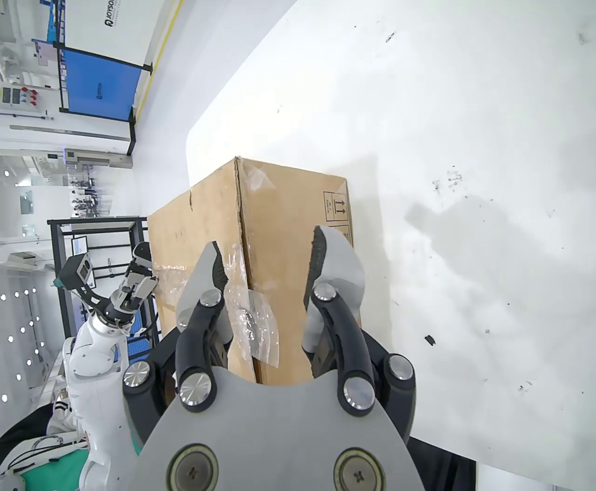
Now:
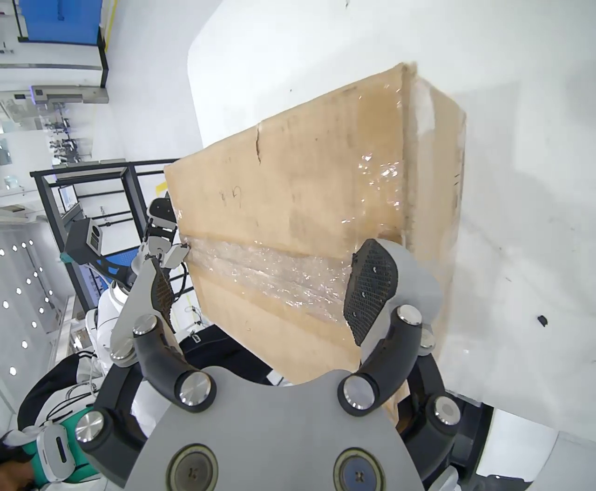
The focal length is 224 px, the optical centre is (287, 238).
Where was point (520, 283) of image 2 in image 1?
[405, 307]
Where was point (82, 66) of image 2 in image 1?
[113, 136]
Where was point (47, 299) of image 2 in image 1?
[37, 351]
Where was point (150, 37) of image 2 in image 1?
[173, 118]
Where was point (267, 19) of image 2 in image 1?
[235, 118]
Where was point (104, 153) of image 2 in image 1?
[121, 211]
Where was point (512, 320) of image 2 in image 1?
[407, 343]
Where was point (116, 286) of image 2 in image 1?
[95, 314]
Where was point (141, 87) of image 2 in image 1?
[162, 156]
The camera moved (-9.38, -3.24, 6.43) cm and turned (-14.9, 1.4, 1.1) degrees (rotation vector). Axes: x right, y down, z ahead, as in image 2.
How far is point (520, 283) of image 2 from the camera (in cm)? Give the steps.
In image 1: (405, 307)
Lens distortion: too large to triangulate
Estimated depth: about 18.9 cm
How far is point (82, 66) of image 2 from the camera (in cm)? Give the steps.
In image 1: (113, 136)
Lens distortion: too large to triangulate
Estimated depth: about 281.5 cm
